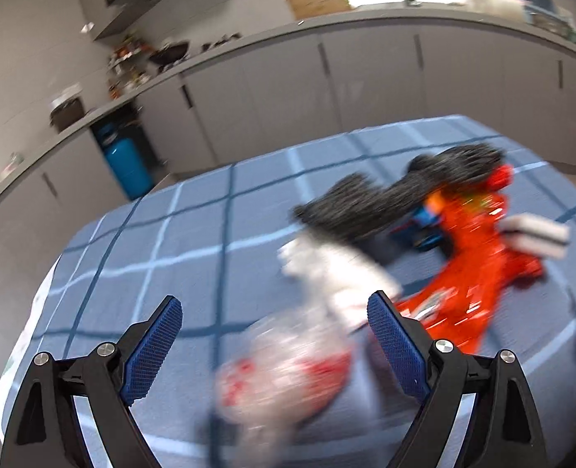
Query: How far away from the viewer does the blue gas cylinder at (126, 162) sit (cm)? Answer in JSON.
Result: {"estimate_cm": 144.3}
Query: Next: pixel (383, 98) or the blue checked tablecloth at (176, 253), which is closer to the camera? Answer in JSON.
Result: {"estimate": "blue checked tablecloth at (176, 253)"}
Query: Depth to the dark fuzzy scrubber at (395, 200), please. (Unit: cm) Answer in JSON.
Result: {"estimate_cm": 18.3}
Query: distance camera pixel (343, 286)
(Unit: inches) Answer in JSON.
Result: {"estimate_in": 7.2}
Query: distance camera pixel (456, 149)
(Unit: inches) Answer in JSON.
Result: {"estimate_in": 8.7}
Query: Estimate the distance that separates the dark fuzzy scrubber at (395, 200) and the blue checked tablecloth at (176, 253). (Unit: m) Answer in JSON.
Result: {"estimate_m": 0.256}
